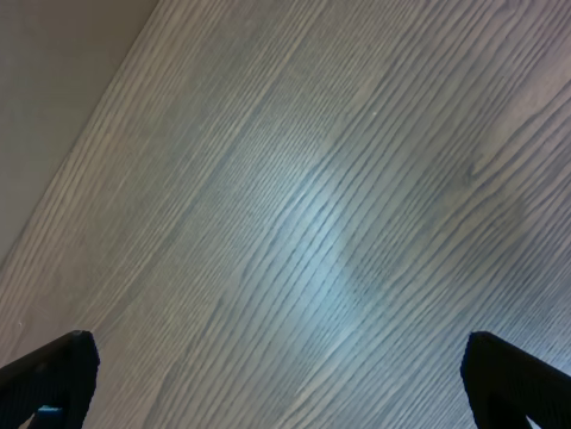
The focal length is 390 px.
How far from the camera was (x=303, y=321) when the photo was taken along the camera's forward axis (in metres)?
0.386

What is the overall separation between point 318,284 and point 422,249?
104 millimetres

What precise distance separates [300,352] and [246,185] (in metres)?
0.177

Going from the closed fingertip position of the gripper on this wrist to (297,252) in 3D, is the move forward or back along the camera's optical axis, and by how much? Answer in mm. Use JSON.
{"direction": "forward", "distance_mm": 292}

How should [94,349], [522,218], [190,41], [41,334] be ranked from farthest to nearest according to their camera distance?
[41,334] → [190,41] → [522,218] → [94,349]

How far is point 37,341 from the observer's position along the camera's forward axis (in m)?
0.458

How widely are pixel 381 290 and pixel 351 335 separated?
5.3 centimetres

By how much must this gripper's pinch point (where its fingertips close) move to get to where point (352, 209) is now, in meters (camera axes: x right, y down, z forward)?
(0.068, -0.040, 0.280)

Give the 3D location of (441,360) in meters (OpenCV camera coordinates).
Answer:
(0.143, 0.134, 0.357)

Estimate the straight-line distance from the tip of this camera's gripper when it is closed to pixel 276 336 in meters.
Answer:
0.310

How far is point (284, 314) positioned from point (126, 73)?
0.318 m

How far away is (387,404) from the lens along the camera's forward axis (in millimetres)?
368

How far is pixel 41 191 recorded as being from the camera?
45.0cm

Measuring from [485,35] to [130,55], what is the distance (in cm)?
36.6

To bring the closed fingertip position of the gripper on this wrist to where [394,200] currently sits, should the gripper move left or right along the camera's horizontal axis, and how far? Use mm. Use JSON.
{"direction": "right", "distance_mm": 105}

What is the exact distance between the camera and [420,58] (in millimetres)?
361

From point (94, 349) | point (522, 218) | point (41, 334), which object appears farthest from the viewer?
point (41, 334)

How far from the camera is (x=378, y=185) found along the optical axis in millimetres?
369

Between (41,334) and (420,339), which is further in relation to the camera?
(41,334)

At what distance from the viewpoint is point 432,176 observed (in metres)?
0.359

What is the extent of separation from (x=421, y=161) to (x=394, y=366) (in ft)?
0.636

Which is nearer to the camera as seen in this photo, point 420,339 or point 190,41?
point 420,339

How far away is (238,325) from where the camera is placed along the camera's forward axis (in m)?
0.401

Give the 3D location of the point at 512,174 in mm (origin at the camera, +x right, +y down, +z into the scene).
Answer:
(200, -35, 344)

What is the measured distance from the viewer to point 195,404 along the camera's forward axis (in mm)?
412

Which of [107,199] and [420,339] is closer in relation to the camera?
[420,339]

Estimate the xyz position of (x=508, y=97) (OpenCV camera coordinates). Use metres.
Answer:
(0.197, -0.104, 0.345)
